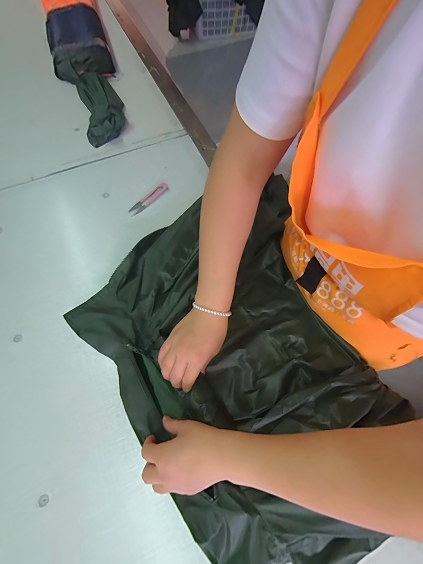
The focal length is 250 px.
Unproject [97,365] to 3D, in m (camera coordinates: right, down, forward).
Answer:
(-0.189, 0.139, 0.410)

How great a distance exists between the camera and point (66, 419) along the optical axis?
38.3 centimetres

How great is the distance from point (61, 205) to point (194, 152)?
12.74 inches

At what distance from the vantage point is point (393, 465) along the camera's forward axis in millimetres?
204

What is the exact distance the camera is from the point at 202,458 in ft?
0.946

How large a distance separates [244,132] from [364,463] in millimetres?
344

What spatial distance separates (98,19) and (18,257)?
89.5cm

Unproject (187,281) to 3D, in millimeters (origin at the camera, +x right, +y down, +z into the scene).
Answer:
(-41, -1, 423)

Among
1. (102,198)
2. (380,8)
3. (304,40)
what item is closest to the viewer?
(380,8)

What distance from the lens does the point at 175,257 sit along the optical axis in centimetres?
45.1

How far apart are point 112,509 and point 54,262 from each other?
413mm

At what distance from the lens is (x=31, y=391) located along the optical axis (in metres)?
0.398

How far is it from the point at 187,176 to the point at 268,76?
0.373 metres

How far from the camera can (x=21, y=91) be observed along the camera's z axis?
0.610m

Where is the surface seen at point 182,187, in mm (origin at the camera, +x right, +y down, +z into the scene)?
(-66, -212, 557)

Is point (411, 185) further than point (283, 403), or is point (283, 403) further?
point (283, 403)

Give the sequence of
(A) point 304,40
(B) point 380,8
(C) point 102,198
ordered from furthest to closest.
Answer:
(C) point 102,198 > (A) point 304,40 > (B) point 380,8

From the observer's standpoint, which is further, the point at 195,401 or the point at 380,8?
the point at 195,401

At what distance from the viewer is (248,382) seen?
39.9 centimetres

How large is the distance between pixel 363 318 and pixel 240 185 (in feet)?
0.814

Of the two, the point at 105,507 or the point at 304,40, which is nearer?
the point at 304,40

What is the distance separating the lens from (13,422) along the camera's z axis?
38.5 cm

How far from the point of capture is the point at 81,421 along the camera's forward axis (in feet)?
1.251
